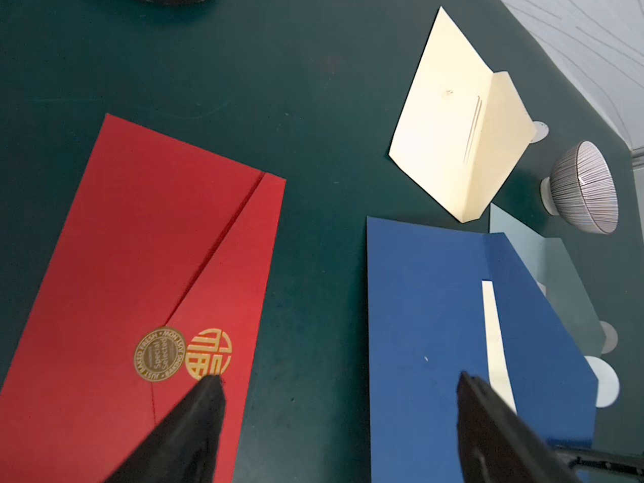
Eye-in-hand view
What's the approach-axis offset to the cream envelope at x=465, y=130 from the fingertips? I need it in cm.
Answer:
approx. 31.3 cm
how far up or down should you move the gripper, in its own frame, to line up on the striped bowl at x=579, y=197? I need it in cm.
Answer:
down by 8.4 cm
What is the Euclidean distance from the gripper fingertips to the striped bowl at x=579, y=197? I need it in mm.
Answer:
approx. 406 mm
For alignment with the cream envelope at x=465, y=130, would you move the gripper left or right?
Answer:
right
